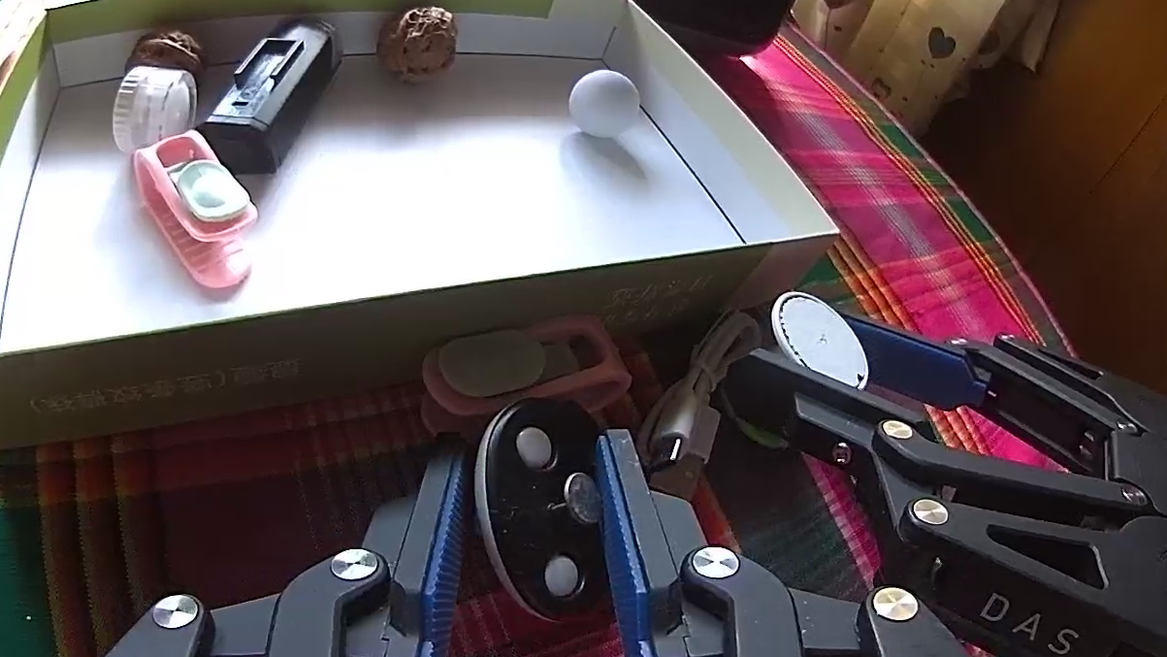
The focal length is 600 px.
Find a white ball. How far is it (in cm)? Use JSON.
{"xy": [604, 99], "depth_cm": 20.8}
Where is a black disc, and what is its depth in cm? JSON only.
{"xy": [539, 507], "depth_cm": 10.9}
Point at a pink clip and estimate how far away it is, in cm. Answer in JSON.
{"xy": [216, 265], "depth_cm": 13.7}
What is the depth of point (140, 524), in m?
0.099
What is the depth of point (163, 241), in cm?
14.0
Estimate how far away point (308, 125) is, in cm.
18.2
